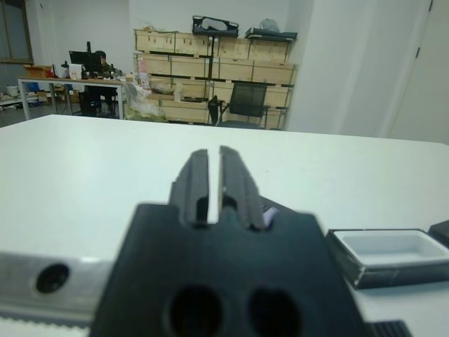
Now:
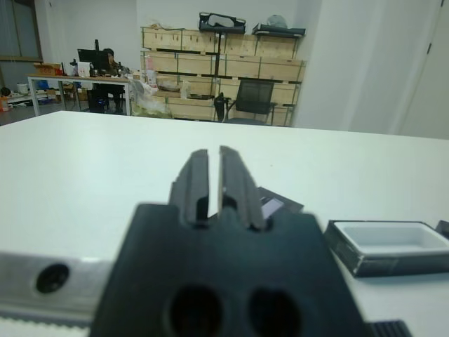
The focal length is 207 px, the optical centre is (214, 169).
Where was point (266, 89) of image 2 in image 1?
[260, 92]
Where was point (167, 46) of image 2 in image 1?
[160, 49]
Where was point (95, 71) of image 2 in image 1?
[87, 73]
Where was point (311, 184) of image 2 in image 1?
[308, 190]
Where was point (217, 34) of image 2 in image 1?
[210, 38]
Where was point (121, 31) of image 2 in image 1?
[113, 34]
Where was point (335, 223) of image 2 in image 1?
[335, 232]
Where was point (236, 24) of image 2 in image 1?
[229, 28]
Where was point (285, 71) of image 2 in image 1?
[277, 75]
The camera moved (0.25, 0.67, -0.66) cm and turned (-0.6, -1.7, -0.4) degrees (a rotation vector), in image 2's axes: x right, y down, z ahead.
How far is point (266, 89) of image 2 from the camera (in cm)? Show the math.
Same point in image 1: (260, 92)
Lens distortion: small
Without the rotation = (260, 92) rotated by (0.6, 1.7, 0.4) degrees = (267, 89)
Parallax in x = 267 - 266 = 1 px, too small to triangulate
Depth ≈ 298.1 cm
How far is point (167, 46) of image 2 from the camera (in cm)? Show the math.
Same point in image 1: (160, 49)
Lens distortion: small
Without the rotation = (160, 49) rotated by (0.6, 1.7, 0.4) degrees = (167, 47)
Parallax in y = 47 - 46 = 1 px, too small to triangulate
Depth ≈ 311.7 cm
